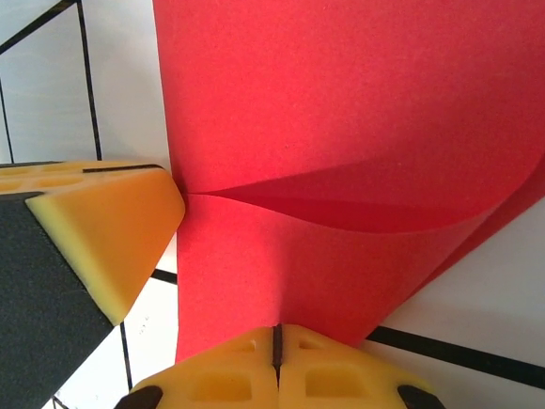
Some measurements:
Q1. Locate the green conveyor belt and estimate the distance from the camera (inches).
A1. I can't tell, because I don't see any green conveyor belt.

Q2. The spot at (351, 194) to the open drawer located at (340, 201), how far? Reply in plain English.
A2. I can't spot any open drawer.

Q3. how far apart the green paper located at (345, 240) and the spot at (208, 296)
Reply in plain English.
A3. I'd need a view that shows the green paper, and this one doesn't.

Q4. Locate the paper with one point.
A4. (346, 103)

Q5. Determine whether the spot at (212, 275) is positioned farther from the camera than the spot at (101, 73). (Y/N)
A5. N.

